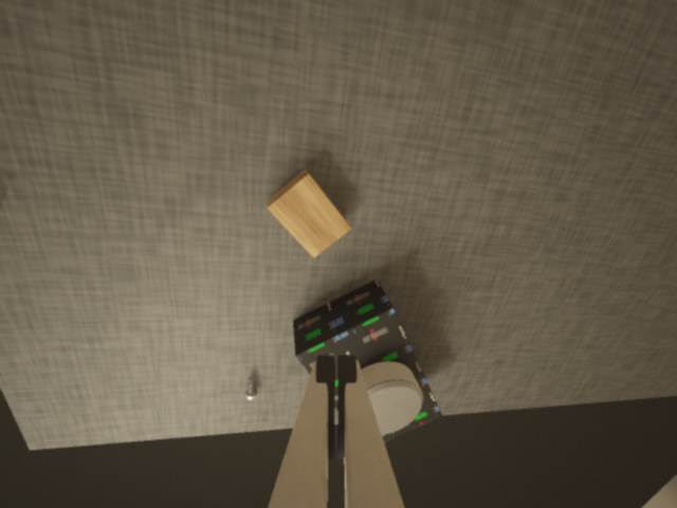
Between the bolt at pixel (251, 388) and the can at pixel (392, 394), the one lying at greater depth is the bolt.
From the lens, the box at pixel (364, 337) is about 31.0 centimeters away.
From where the picture was taken, the block at pixel (308, 214) is about 27.3 centimeters away.
Going straight from point (611, 314) to the box at pixel (364, 337) covers 44.0 centimeters.
Relative to the camera, point (170, 318) sits at a depth of 32.4 centimeters.
Straight-line distance, the block at pixel (308, 214) to the bolt at pixel (251, 388): 25.1 centimeters.
